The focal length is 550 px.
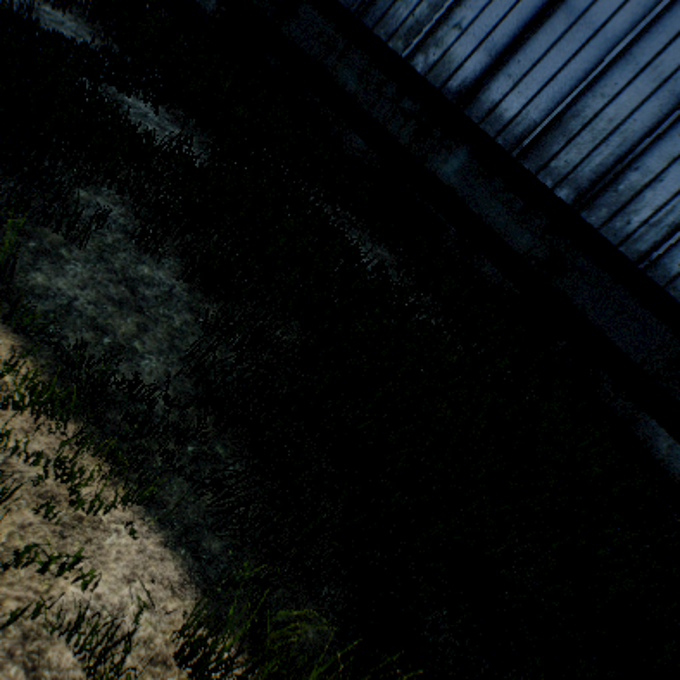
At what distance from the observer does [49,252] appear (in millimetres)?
4101

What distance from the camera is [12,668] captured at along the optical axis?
86.4 inches

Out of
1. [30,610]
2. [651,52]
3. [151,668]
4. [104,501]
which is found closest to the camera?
[30,610]

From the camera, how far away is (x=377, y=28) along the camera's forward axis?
36.1 ft

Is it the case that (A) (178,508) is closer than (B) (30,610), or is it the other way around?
(B) (30,610)

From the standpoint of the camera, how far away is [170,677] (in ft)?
8.41

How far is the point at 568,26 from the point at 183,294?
8923mm

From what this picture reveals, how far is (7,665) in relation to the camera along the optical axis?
7.19 feet

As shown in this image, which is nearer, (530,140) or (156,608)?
(156,608)

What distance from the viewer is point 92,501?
279cm

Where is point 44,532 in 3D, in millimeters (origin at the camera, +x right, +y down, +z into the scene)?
(-1488, 965, 2653)

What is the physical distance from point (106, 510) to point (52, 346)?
1.24 m

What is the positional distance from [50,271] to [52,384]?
1266mm

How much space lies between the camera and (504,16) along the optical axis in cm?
1027

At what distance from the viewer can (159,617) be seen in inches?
108

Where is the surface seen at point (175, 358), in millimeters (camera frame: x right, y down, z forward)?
(-1282, 146, 4166)

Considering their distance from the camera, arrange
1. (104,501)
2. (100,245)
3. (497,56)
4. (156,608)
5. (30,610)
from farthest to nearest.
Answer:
1. (497,56)
2. (100,245)
3. (104,501)
4. (156,608)
5. (30,610)

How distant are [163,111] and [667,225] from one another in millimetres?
8168

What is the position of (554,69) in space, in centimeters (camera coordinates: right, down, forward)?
(371, -471, 1002)

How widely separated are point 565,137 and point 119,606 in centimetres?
1010

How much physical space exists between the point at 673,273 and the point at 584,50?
4113 millimetres

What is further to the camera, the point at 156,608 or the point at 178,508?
the point at 178,508

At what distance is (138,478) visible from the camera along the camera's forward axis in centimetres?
295
